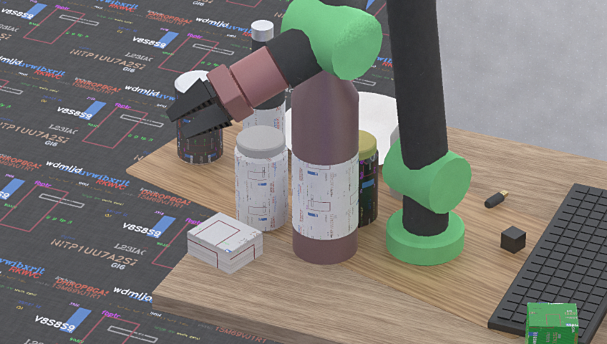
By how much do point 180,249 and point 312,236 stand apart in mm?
1556

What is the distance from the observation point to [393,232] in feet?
9.746

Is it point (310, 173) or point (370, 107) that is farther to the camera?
point (370, 107)

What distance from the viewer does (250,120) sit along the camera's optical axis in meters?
3.103

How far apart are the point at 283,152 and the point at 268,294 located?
202mm

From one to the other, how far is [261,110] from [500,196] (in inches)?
13.80

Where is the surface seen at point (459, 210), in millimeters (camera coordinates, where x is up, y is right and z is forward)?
(-53, 214, 3080)

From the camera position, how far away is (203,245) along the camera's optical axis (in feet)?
9.722

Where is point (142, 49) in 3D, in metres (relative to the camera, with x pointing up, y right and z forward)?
(0.285, -0.373, 5.188)

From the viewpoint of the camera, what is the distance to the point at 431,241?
2951mm

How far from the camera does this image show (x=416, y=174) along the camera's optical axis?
114.39 inches

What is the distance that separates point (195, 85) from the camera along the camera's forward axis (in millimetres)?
2521

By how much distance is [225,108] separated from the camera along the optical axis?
8.386 feet

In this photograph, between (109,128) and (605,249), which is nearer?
(605,249)

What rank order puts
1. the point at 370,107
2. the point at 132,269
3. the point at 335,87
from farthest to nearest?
1. the point at 132,269
2. the point at 370,107
3. the point at 335,87

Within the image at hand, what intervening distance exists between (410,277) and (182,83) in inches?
17.75

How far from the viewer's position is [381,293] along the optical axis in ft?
9.561
